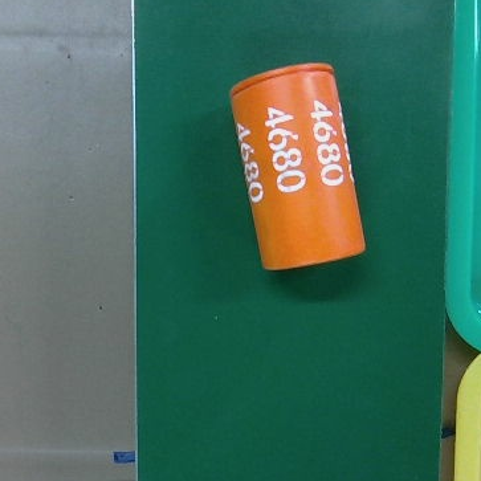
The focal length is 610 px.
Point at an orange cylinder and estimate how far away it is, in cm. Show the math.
Location: (286, 109)
Opposite edges: (279, 69), (314, 262)
Size in pixels = √((314 - 279)² + (262 - 69)²) = 196 px
Real size ≈ 8.2 cm
Depth = focal length · real size / size in pixels = 610 · 8.2 / 196 = 25.5 cm
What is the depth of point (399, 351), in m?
0.29
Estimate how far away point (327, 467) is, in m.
0.30
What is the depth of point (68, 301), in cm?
36.4
